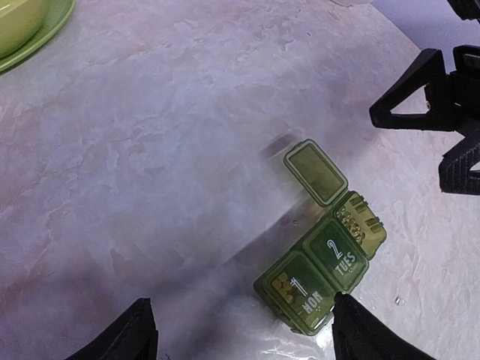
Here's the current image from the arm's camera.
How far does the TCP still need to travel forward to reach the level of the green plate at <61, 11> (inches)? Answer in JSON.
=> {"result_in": 6.2}
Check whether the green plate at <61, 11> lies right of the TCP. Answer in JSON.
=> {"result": false}
